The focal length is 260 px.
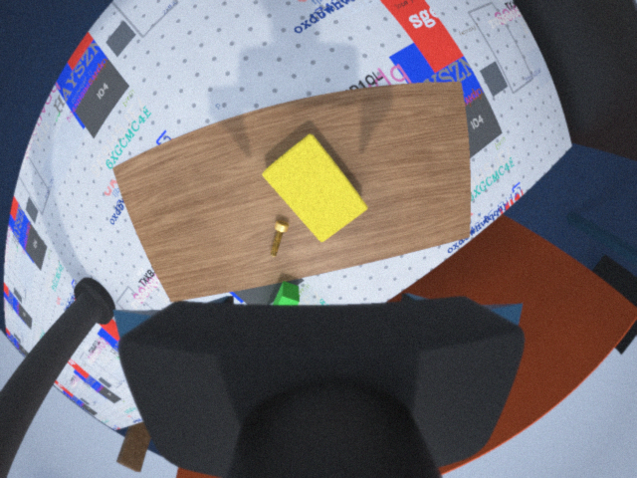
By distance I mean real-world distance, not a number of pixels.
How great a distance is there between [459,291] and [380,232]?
498mm

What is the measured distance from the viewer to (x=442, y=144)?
26.9 cm

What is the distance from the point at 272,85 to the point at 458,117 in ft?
0.72

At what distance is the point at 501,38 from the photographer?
0.679 feet

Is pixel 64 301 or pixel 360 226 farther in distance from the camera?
pixel 64 301

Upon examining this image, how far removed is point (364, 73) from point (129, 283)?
1.408 ft

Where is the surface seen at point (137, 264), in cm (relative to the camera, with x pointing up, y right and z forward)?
(-3.7, -26.1, 30.8)

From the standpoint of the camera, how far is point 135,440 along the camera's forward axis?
1206 millimetres

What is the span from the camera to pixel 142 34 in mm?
185

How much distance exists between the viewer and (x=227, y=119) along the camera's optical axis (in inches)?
9.60

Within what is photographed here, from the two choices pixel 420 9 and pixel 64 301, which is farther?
pixel 64 301

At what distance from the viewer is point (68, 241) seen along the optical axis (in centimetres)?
28.2

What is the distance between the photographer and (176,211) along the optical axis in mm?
281

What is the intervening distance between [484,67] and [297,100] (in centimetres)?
24.4

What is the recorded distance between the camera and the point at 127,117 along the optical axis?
227mm

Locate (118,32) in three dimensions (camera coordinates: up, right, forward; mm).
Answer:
(257, -249, 175)

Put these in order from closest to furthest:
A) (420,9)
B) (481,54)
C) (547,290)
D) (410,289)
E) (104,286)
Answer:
(420,9) < (481,54) < (104,286) < (547,290) < (410,289)
